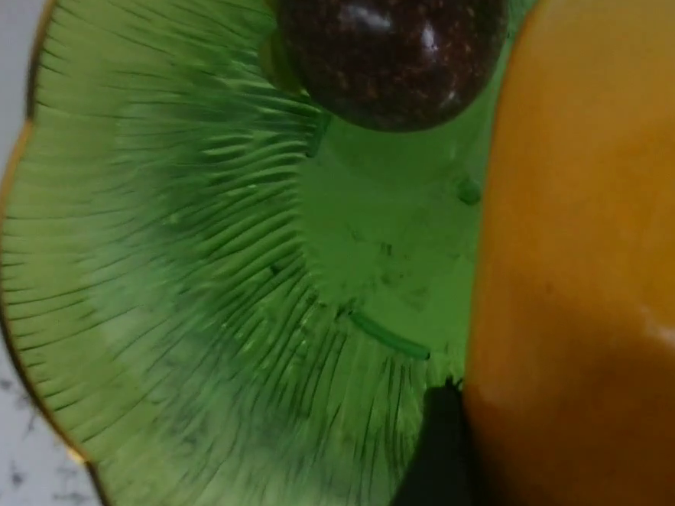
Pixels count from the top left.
(1) Q: distance between the spot at pixel (78, 241) and the spot at pixel (3, 34) in cm? Roughly is fine.
Solution: roughly 10 centimeters
(2) From the camera, how far is the spot at pixel (366, 323) in cm? Roughly is fine.
Solution: 21 centimeters, roughly.
(3) Tell me how far it is between the spot at pixel (335, 402) and the spot at pixel (154, 341). [cm] Roughly is fine.
Solution: Around 5 centimeters, point to point.
